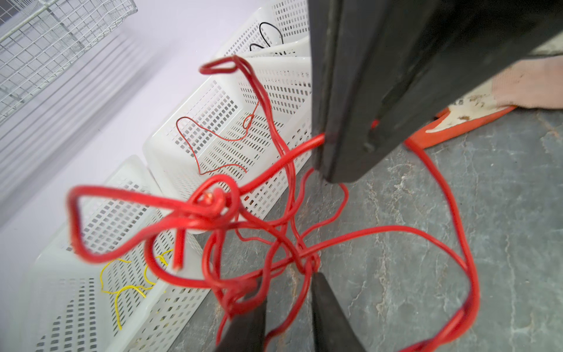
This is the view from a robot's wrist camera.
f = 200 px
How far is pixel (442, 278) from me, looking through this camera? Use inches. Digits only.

7.1

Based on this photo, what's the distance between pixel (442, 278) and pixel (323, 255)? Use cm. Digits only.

11.3

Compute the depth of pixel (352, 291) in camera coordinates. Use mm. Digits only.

206

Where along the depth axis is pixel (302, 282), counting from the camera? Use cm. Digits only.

23.3

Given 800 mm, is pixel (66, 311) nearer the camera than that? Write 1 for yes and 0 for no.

1

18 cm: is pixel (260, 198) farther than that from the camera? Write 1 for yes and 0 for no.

1

